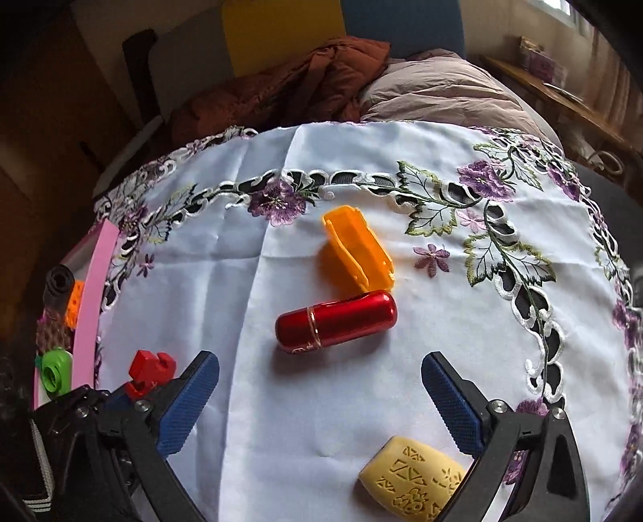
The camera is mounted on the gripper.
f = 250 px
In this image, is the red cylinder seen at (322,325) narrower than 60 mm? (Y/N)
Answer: Y
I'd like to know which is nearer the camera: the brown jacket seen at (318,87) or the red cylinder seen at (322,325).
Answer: the red cylinder
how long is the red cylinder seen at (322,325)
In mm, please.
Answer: about 71 mm
